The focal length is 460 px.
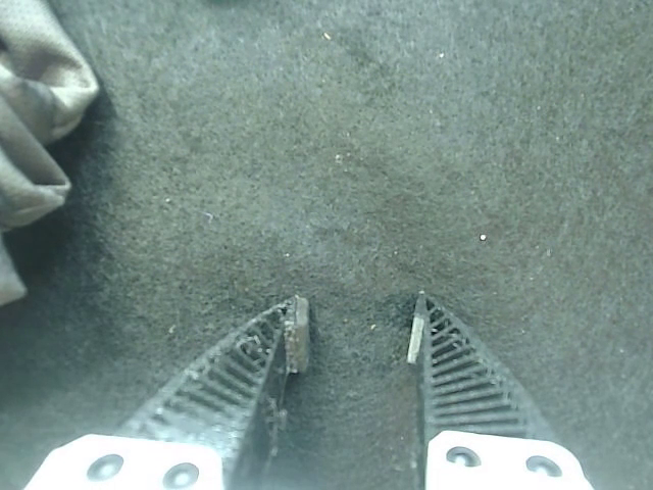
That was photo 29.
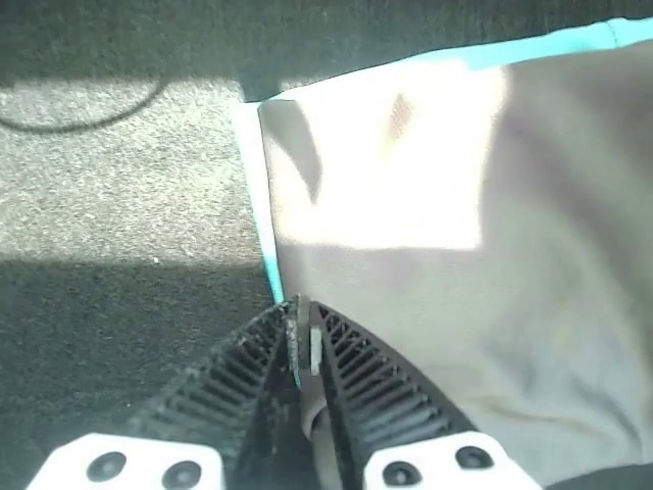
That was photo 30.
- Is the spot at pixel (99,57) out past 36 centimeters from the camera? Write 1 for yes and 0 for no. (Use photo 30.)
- 0
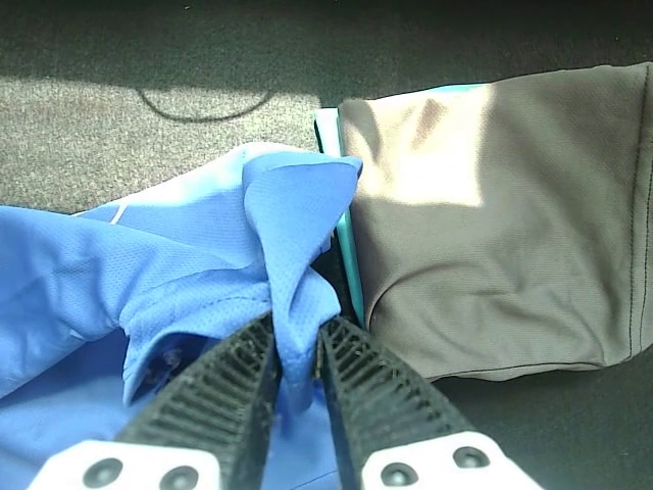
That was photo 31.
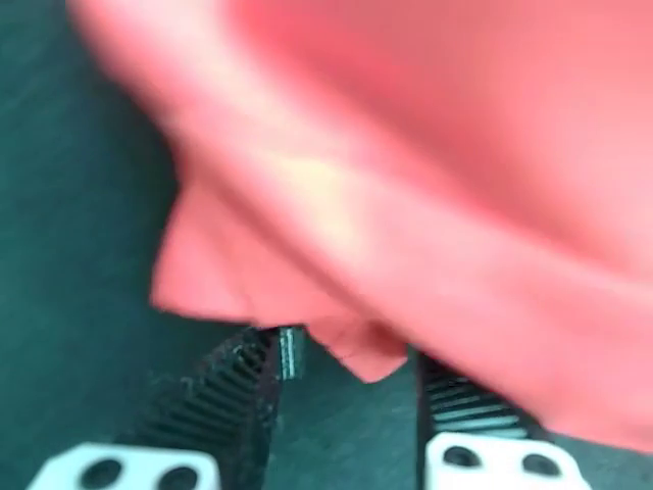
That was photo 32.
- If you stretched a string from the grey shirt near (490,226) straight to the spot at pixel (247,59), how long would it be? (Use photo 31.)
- Around 17.3 centimeters.
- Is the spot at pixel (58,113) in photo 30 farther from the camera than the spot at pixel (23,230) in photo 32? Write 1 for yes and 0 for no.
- 1
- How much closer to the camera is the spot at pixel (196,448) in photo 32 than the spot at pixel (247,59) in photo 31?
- 20.5 centimeters.
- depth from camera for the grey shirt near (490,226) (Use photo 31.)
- Around 23.7 centimeters.
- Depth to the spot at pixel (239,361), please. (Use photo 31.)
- Around 10.6 centimeters.
